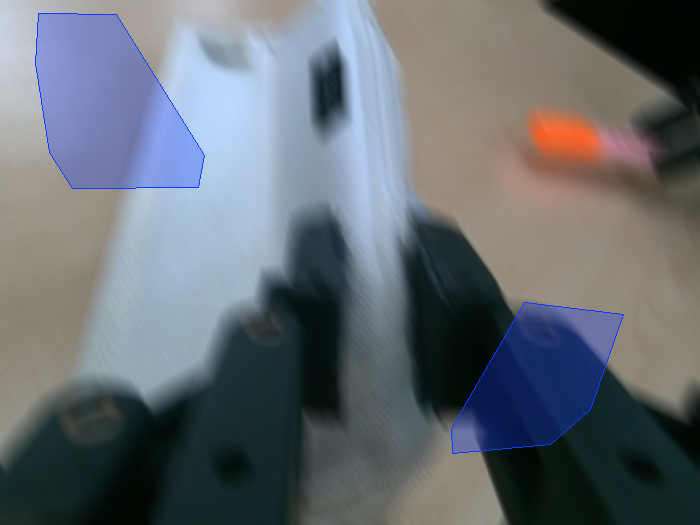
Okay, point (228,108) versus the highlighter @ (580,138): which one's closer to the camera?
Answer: point (228,108)
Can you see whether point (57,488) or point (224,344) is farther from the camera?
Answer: point (224,344)
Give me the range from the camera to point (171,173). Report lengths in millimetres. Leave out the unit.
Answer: 204
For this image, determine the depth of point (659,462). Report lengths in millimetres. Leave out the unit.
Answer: 50
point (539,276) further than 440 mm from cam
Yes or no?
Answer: no
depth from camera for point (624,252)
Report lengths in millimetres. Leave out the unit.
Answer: 289
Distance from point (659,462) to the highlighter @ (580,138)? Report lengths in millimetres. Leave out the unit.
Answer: 296
